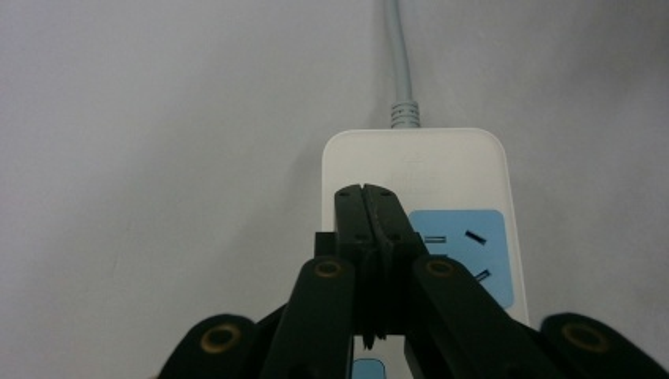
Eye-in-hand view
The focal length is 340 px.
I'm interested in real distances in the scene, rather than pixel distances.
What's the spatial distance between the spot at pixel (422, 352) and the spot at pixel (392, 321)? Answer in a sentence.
Taking depth into account, the spot at pixel (422, 352) and the spot at pixel (392, 321) are 9 mm apart.
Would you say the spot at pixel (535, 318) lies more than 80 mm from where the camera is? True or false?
True
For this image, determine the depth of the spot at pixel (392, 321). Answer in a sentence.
The z-distance from the camera to the spot at pixel (392, 321) is 74 mm.
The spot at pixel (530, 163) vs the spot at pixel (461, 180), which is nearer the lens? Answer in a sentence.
Between the spot at pixel (530, 163) and the spot at pixel (461, 180), the lens is nearest to the spot at pixel (461, 180).
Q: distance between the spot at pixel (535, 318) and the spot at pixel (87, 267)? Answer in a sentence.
Between the spot at pixel (535, 318) and the spot at pixel (87, 267), the distance is 203 mm.
